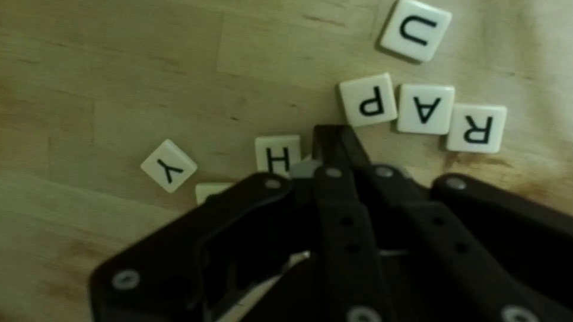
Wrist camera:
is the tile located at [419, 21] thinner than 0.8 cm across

No.

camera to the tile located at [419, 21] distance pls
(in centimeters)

15.2 cm.

